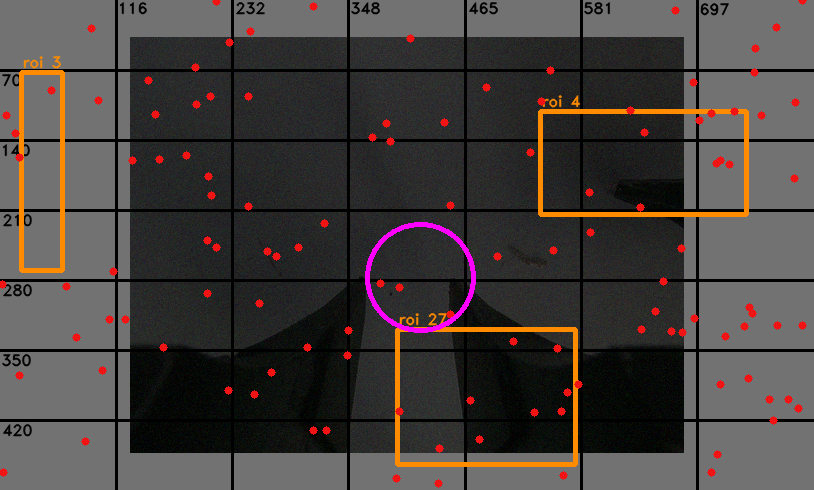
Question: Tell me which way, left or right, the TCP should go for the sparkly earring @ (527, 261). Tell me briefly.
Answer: Should be right.

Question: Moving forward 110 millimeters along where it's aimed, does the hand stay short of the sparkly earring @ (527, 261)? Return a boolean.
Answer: False

